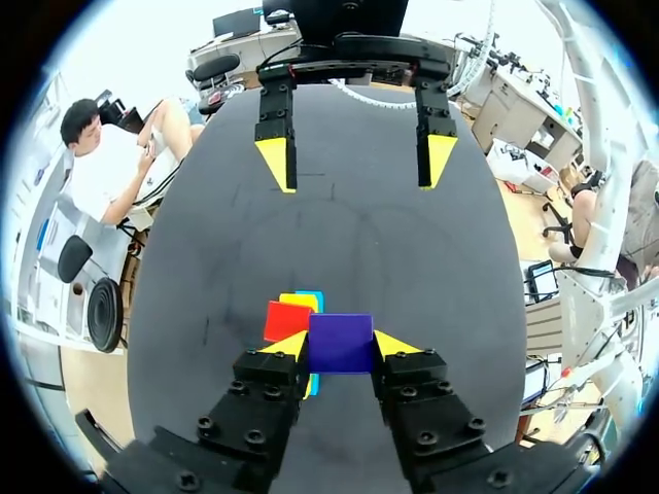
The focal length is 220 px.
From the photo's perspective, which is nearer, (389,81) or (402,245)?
(402,245)

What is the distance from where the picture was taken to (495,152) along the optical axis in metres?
1.29

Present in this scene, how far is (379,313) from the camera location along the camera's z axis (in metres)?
0.26

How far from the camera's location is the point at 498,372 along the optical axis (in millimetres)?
224

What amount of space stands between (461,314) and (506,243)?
0.558ft

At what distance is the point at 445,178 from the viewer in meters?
0.35

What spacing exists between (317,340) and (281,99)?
150 mm

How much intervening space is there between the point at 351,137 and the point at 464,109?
2.46m

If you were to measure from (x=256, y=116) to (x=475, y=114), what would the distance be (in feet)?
8.37

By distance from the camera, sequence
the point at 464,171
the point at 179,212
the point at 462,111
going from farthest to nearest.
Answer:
the point at 462,111
the point at 464,171
the point at 179,212

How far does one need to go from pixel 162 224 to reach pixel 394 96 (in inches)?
24.63

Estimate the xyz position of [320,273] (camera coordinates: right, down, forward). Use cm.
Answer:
(-2.4, 2.8, 28.0)

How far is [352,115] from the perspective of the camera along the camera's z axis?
41.2 cm

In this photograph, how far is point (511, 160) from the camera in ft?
4.04

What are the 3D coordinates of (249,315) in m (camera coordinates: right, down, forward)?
(-0.116, 0.083, 0.256)

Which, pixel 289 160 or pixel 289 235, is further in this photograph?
pixel 289 235

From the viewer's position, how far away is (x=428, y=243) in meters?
0.30

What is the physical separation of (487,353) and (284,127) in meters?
0.36

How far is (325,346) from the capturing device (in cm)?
9.8

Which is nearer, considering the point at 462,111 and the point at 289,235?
the point at 289,235

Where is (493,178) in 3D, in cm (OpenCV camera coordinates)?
(33.3, -15.8, 36.3)

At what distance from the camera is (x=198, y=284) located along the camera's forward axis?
0.875 ft

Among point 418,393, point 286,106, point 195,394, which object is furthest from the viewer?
point 195,394
